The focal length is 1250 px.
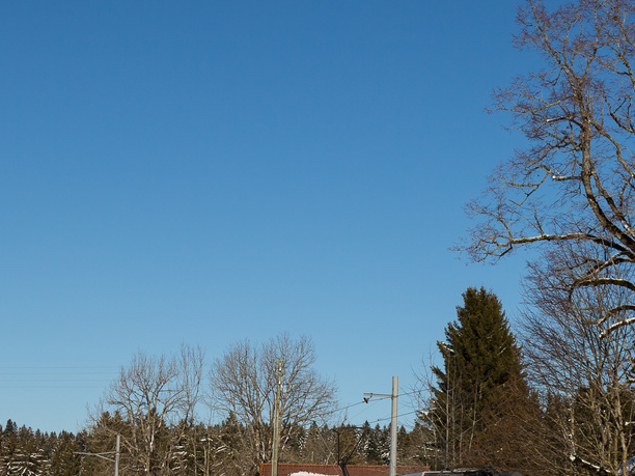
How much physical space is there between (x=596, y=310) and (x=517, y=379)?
33.0 meters

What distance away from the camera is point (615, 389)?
1211 inches

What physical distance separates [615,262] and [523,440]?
9104mm

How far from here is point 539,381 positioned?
35787 mm

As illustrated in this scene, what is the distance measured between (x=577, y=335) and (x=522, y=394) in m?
16.1

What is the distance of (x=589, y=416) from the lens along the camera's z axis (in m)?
32.4

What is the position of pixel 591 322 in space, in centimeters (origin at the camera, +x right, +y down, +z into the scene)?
(717, 219, 3214)

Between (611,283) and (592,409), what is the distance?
11.1 ft

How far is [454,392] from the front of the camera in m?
72.3

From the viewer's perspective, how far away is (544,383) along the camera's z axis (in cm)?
3537

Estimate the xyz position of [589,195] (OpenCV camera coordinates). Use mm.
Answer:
(6532, -1010, 29715)

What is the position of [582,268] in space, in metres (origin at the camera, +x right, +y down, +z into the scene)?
(6.62, 0.76, 30.85)

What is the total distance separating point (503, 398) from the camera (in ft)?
189

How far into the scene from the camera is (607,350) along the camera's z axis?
1273 inches

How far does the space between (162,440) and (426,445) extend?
52.1 feet

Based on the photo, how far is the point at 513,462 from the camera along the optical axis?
40.2 m

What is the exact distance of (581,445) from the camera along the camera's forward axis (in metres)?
31.2
